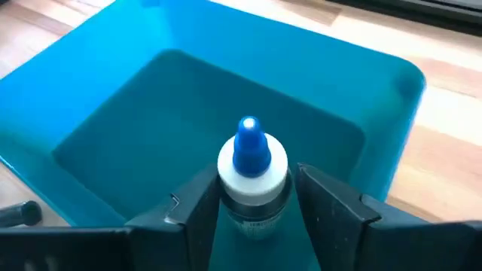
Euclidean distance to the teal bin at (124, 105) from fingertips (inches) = 7.3
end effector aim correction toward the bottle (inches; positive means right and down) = (-0.2, -0.5)
